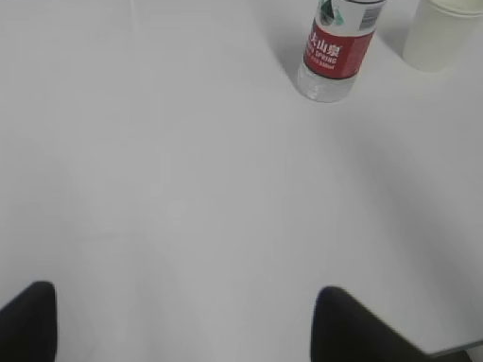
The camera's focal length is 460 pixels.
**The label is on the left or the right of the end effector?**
right

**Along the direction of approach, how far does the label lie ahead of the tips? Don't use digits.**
thirty-three centimetres

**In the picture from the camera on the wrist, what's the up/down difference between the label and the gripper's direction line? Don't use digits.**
up by five centimetres

